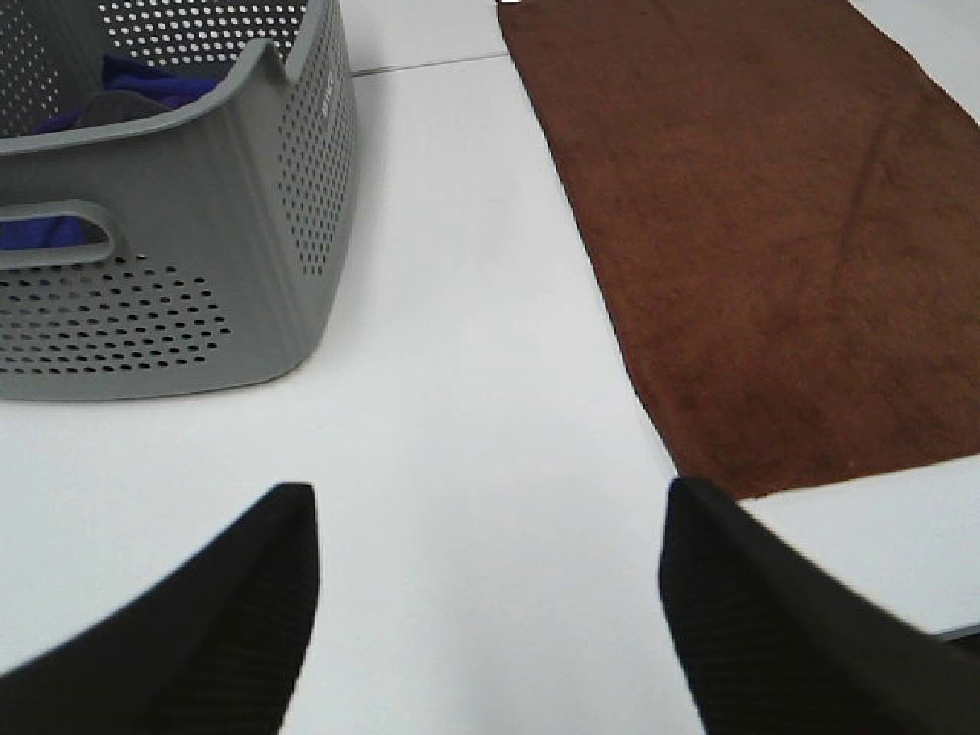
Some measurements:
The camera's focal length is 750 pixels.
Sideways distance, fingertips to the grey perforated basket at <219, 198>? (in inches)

Roughly 4.8 inches left for the grey perforated basket at <219, 198>.

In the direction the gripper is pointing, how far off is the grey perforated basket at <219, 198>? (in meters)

0.254 meters from the fingertips.

